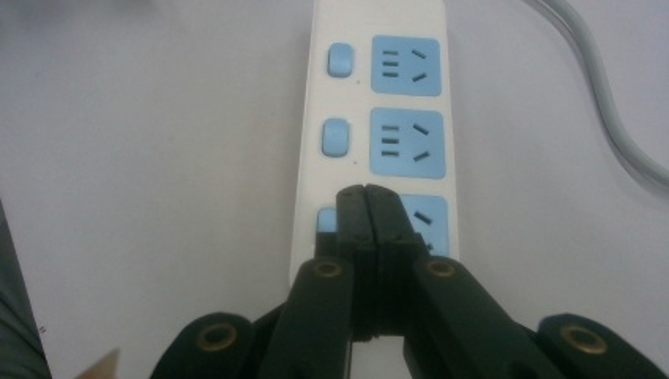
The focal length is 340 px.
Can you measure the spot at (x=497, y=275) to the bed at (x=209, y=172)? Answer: bed not found
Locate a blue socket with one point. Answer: (x=429, y=221)
